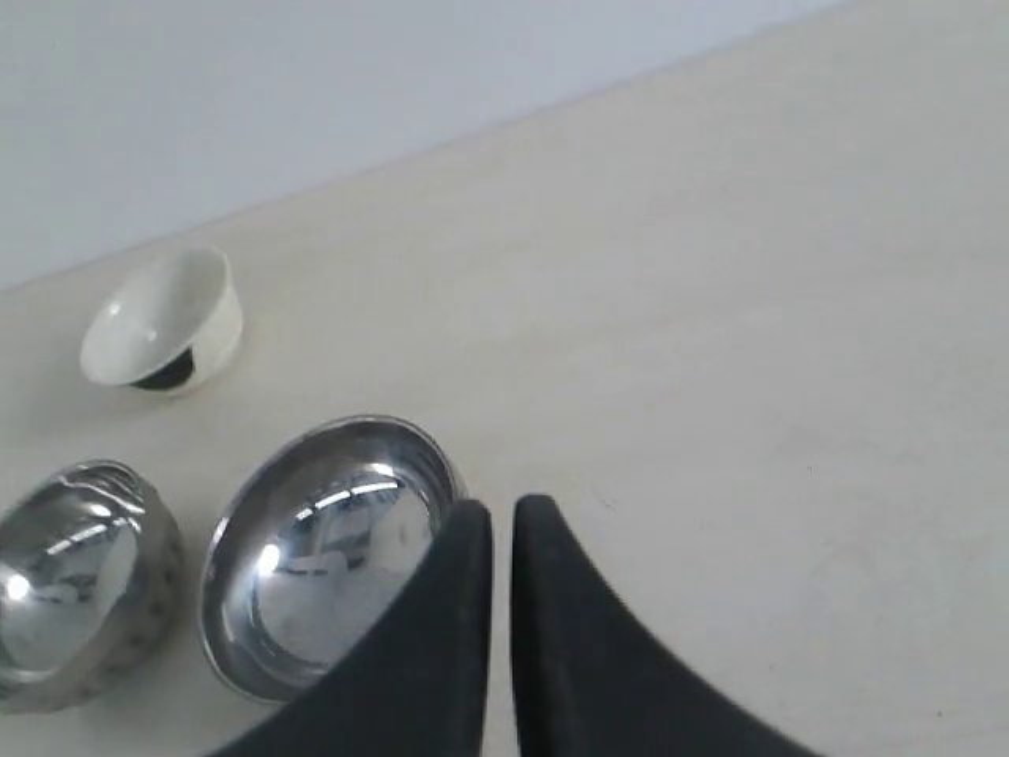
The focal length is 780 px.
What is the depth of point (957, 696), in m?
0.289
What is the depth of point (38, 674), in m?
0.404
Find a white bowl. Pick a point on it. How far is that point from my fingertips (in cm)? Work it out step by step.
Where the fingertips would meet: pixel (498, 553), depth ≈ 12.0 cm
White bowl: pixel (166, 331), depth ≈ 59.6 cm
Ahead = object depth − fingertip depth = 59.6 − 12.0 = 47.6 cm
Right of the fingertips ≈ -25.5 cm
Down from the fingertips ≈ -4.4 cm
Straight-line distance = √(ahead² + right² + down²) = √(47.6² + (-25.5)² + (-4.4)²) = 54.2 cm
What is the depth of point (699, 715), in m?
0.065
